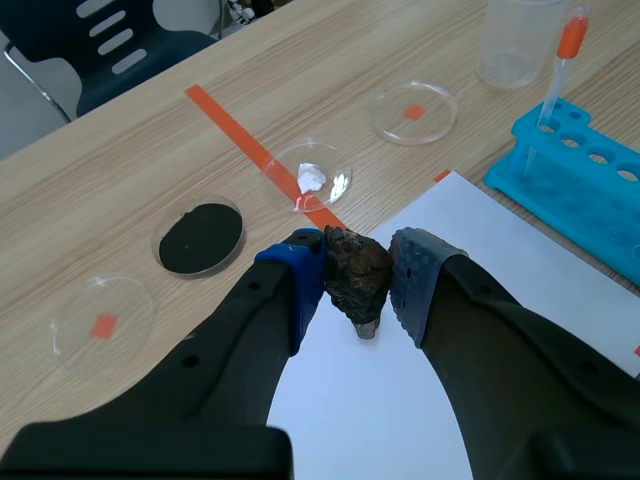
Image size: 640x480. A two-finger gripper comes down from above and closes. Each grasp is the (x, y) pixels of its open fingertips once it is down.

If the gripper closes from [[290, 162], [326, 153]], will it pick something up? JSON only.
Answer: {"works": false, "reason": "misses"}

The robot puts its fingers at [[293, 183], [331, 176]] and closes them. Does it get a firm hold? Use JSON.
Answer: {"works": true}

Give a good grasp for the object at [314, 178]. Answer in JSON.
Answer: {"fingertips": [[289, 184], [335, 176]]}

